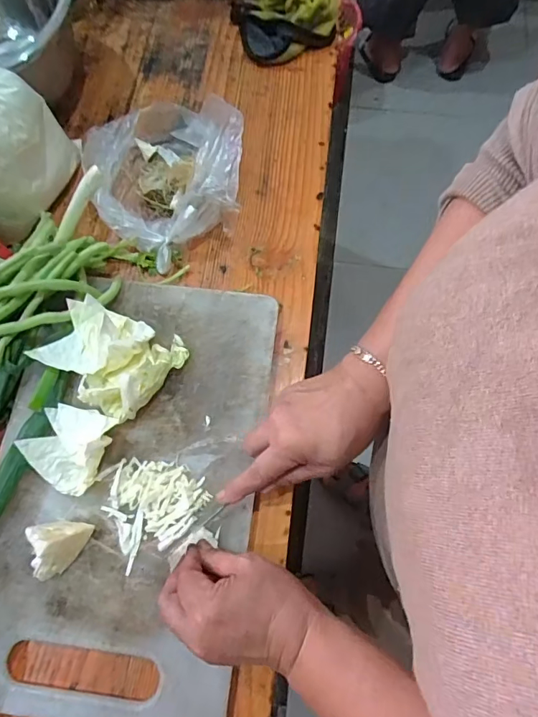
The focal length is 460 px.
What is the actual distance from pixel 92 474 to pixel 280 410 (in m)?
0.186

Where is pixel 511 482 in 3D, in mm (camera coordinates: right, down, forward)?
(101, 52, 190)

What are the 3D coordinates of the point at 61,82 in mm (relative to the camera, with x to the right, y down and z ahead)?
(-249, -330, 547)

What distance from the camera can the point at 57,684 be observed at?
383 millimetres

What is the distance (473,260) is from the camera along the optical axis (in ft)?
0.708

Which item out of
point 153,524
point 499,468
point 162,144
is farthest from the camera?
point 162,144

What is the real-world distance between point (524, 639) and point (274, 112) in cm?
58.8

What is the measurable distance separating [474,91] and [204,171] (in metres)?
1.361

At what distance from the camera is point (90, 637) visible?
0.387 m

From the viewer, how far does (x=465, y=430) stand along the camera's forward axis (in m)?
0.211

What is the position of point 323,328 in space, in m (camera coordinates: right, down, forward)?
(0.148, -0.081, 1.247)

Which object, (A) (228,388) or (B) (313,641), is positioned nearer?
(B) (313,641)

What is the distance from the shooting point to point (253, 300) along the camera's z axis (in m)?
0.484

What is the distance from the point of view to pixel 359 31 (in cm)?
130.6

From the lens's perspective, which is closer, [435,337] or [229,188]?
[435,337]

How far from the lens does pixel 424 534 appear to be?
212 millimetres

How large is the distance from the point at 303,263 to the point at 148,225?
0.574 ft

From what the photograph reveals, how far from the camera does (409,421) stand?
238mm

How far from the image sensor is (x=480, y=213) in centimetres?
31.3

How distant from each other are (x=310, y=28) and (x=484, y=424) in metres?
0.598

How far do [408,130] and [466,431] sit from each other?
1.463 m

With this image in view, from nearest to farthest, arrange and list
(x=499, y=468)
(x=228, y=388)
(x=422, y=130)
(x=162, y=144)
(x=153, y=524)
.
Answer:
(x=499, y=468) → (x=153, y=524) → (x=228, y=388) → (x=162, y=144) → (x=422, y=130)
